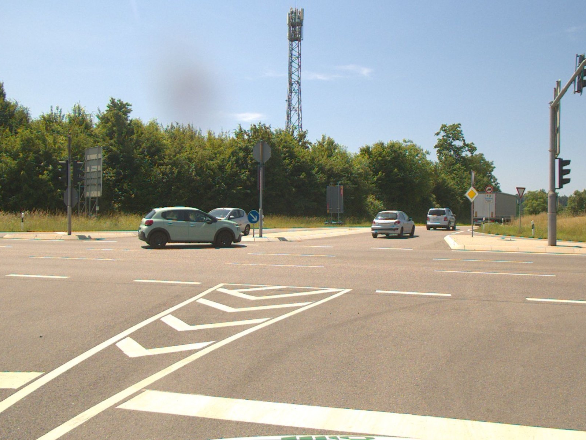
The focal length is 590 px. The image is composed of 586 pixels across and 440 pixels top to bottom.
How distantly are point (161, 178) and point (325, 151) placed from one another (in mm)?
26742

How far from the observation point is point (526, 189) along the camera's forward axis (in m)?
38.8

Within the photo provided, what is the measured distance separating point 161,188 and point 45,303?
47.4 m

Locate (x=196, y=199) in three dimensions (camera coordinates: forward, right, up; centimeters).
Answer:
(5939, -970, 200)

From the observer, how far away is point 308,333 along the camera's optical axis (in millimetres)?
7734

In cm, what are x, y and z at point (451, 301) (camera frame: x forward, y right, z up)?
(1071, 286, -141)

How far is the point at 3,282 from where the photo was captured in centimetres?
1286

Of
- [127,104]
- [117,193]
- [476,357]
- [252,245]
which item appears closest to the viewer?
[476,357]

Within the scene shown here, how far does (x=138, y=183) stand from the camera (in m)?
55.1

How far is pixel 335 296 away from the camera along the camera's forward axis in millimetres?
11277

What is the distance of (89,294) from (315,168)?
5600 centimetres

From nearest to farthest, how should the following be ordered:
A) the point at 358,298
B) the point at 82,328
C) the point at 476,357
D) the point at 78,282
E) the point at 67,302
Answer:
the point at 476,357, the point at 82,328, the point at 67,302, the point at 358,298, the point at 78,282

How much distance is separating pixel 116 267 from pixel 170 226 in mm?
6609

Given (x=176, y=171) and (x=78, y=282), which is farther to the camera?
(x=176, y=171)

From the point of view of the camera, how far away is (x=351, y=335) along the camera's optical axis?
7659 mm

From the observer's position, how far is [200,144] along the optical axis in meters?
60.1

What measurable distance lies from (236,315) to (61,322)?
2.46 metres

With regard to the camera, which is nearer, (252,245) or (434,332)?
(434,332)

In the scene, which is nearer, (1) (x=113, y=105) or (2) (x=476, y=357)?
(2) (x=476, y=357)

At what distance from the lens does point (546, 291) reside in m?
12.3

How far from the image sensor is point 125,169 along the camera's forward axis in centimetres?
5721

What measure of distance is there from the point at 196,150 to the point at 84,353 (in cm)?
5222

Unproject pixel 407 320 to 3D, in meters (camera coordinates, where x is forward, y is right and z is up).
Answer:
(8.75, 1.69, -1.42)
